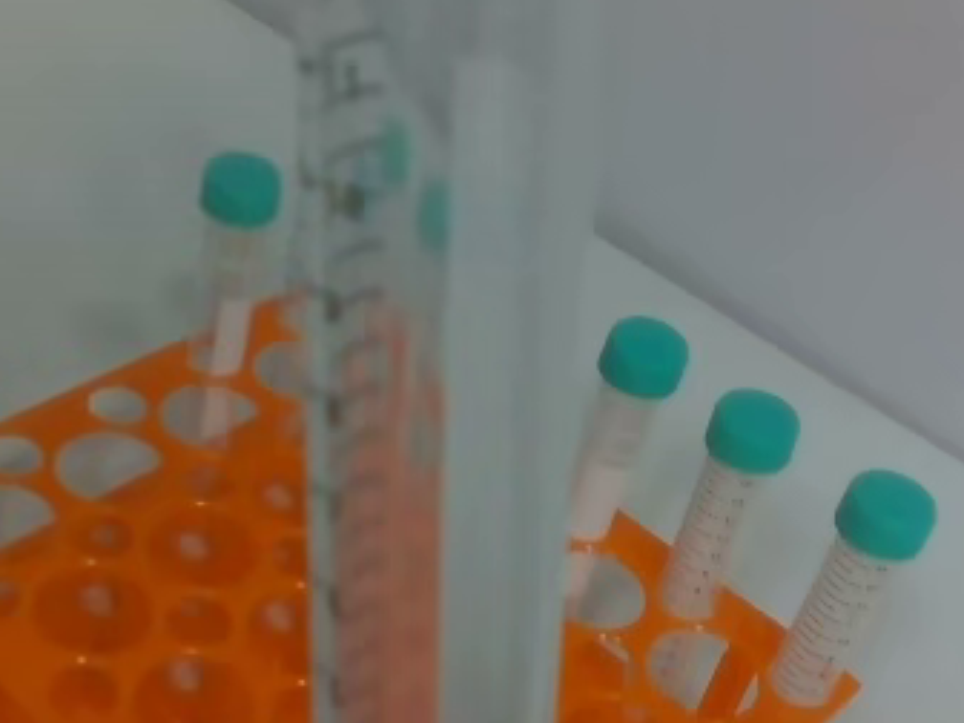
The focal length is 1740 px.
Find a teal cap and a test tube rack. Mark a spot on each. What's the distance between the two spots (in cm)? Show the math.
Teal cap: pixel (885, 514), depth: about 40.4 cm
Test tube rack: pixel (93, 635), depth: about 41.5 cm
Offset across the image: about 18.7 cm
Depth offset = 41.5 - 40.4 = 1.1 cm
Total distance = sqrt(offset across the image^2 + depth offset^2) = sqrt(18.7^2 + 1.1^2) = 18.7 cm
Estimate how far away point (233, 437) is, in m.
0.478
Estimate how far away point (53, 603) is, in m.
0.416
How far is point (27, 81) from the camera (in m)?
0.687
